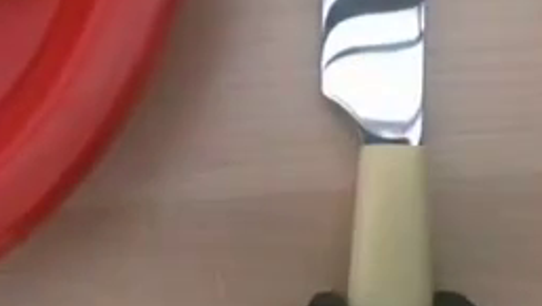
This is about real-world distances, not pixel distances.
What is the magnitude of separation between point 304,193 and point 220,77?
21mm

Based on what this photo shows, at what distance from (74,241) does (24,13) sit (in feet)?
0.110

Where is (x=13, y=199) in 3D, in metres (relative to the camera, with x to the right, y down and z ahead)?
(-0.032, 0.006, 0.088)

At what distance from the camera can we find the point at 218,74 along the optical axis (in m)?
0.103

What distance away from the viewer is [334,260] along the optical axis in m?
0.099

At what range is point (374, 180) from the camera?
95mm

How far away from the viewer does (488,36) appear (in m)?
0.101

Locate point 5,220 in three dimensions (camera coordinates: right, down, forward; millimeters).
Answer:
(-33, 9, 89)

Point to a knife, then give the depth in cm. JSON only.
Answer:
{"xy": [378, 77], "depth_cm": 9.7}

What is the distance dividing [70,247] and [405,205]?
0.165 feet

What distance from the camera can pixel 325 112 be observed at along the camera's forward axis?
0.329 ft

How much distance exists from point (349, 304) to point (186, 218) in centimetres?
2.7

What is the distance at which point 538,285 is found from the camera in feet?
0.325

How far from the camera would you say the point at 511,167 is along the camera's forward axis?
9.9cm

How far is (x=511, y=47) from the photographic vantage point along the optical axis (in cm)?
10.1
